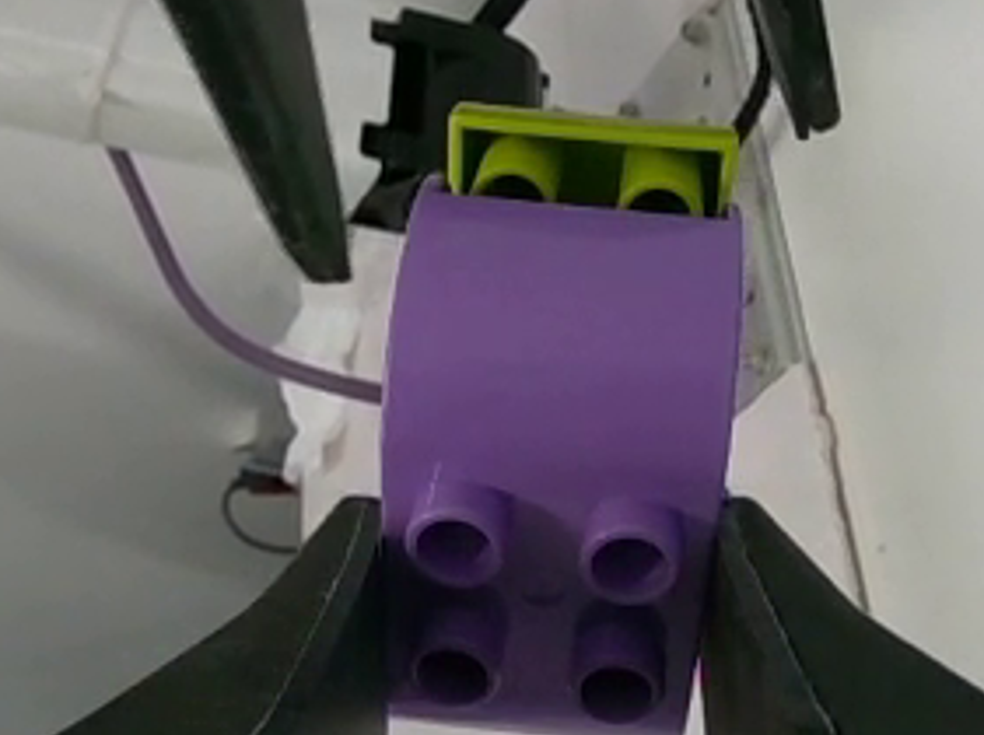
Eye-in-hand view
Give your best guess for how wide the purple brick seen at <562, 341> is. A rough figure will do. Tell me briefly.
About 3 cm.
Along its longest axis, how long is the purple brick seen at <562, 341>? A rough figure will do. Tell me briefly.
Roughly 5 cm.
